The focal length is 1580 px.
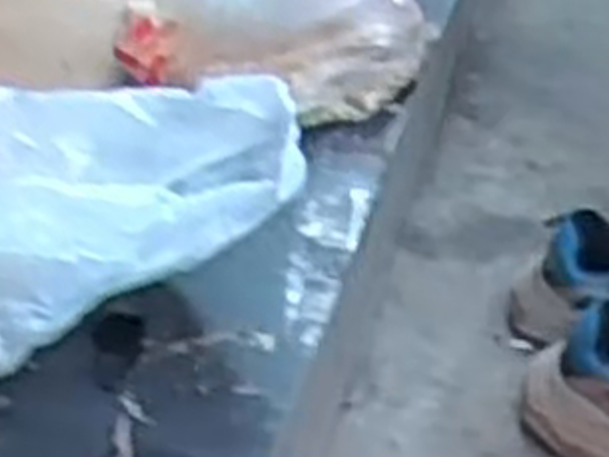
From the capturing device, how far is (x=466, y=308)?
4.672 ft

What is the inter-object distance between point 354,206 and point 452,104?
453mm

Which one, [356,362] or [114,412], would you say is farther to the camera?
[356,362]

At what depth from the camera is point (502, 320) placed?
1418mm

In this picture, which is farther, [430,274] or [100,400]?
[430,274]

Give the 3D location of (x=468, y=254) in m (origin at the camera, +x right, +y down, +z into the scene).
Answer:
(0.153, 0.025, 1.483)

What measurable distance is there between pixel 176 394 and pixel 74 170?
6.91 inches

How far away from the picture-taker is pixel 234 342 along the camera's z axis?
1.077 metres

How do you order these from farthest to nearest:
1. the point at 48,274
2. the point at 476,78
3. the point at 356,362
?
the point at 476,78, the point at 356,362, the point at 48,274

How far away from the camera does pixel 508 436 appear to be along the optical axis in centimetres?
122.3

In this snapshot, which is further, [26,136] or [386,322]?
[386,322]

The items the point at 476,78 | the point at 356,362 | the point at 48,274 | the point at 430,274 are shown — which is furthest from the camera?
the point at 476,78

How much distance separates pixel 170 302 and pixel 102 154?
0.388 ft

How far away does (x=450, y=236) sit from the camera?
1.503 metres

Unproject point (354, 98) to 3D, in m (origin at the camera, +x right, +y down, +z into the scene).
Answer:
(0.043, -0.112, 1.366)

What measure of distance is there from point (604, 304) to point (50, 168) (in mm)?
425

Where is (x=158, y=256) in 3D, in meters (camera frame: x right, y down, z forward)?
(-0.094, 0.018, 1.043)

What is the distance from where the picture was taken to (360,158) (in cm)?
129.5

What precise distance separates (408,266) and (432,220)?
87 millimetres

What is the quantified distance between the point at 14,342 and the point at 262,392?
0.160 metres

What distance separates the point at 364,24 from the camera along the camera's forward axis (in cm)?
136.7

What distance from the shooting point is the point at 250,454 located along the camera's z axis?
1.036 metres

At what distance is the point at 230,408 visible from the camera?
104.6 cm
